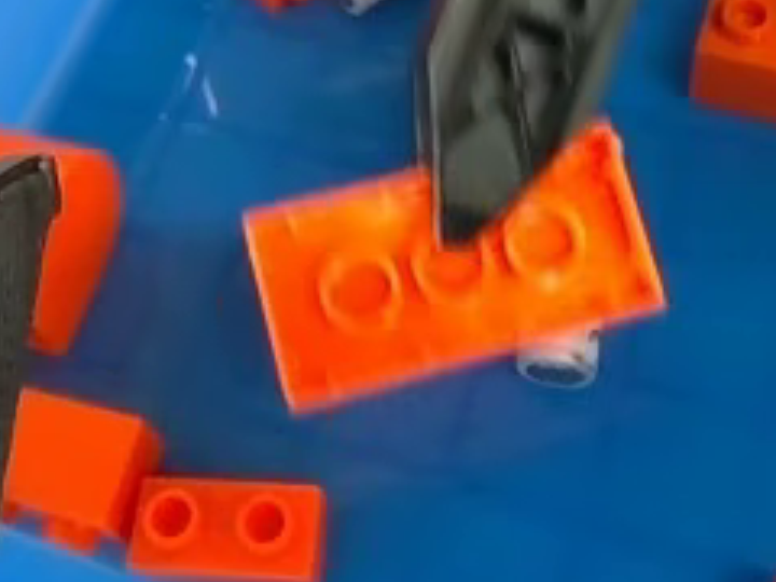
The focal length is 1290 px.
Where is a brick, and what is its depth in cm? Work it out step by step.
Location: (451, 260)
Edge pixels: (265, 315), (642, 220)
Span in the image = sqrt((642 - 265)**2 + (315 - 220)**2) = 389 px
True span ~ 5.5 cm
Distance = focal length * true span / span in the image = 1290 * 5.5 / 389 = 18.2 cm
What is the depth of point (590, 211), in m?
0.185
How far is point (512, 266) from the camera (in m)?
0.179
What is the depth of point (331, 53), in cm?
25.7
